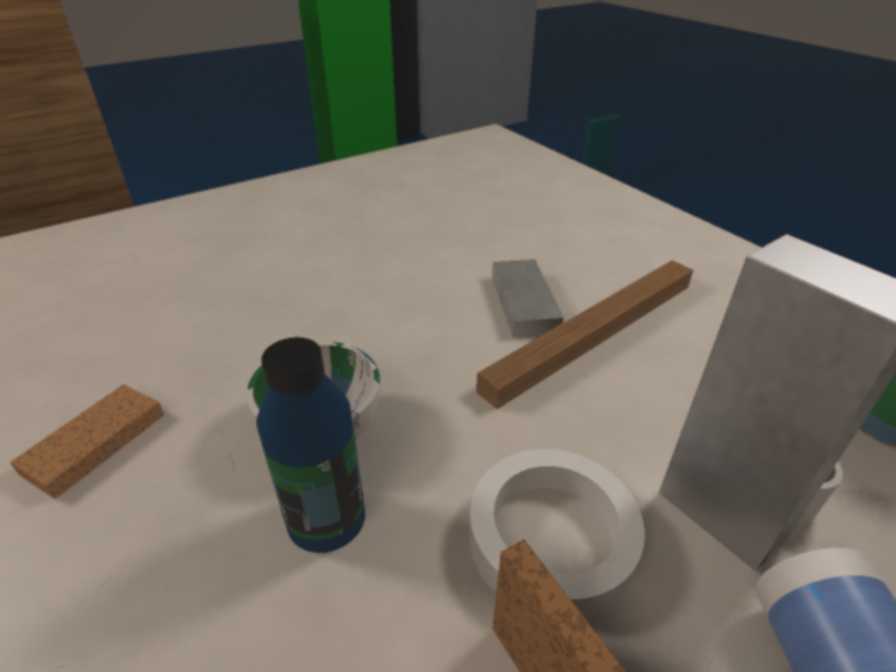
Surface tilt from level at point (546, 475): 90°
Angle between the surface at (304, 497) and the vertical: 0°
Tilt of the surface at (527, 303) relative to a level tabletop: 0°
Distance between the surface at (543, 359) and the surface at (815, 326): 22.7 centimetres
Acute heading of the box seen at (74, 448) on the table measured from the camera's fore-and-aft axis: 29°
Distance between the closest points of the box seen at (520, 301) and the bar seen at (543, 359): 0.6 centimetres
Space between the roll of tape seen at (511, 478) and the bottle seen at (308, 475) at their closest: 6.8 centimetres
